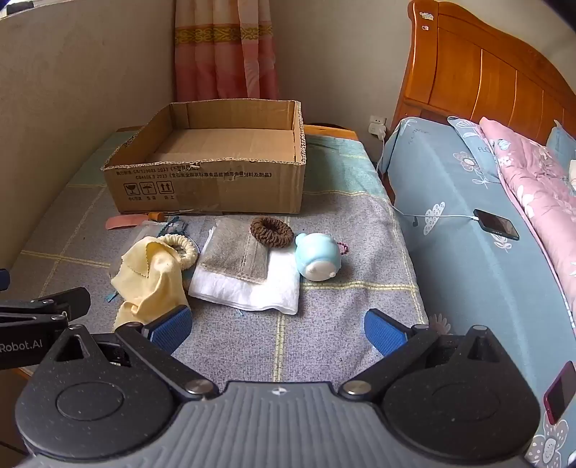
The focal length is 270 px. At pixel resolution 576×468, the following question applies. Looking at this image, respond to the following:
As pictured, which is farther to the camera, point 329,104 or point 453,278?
point 329,104

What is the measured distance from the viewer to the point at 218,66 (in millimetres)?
728

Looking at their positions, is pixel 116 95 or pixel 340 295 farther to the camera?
pixel 116 95

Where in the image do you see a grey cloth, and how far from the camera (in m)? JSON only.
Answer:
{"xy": [237, 251], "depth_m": 0.269}

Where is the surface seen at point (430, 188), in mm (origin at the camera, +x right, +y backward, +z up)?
(494, -764, 191)

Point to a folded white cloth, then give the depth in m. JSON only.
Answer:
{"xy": [252, 291], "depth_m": 0.257}

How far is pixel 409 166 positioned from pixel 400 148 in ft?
0.47

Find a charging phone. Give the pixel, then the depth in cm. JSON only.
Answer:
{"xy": [497, 224], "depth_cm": 54.0}

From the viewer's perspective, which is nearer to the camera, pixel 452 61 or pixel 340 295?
pixel 340 295

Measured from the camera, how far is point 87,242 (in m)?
0.29

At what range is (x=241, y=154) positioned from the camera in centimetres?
40.6

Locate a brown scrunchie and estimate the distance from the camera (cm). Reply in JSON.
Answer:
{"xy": [270, 231], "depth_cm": 28.4}

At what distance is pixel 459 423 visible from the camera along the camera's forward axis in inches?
1.46

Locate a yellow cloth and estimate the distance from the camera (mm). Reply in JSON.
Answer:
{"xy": [147, 284], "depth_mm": 243}

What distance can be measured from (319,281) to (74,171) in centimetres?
51.0

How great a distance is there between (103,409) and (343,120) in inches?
56.30

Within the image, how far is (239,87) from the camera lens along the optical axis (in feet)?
2.65

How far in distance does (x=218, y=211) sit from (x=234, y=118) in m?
0.24

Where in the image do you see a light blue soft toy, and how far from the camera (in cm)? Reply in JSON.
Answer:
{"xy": [318, 257], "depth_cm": 24.9}

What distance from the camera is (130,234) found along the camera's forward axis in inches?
12.06

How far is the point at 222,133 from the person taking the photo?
46.7 centimetres

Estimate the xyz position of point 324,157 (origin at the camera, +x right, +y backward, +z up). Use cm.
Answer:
(7.8, -44.2, 15.5)

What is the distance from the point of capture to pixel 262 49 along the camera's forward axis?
2.608ft
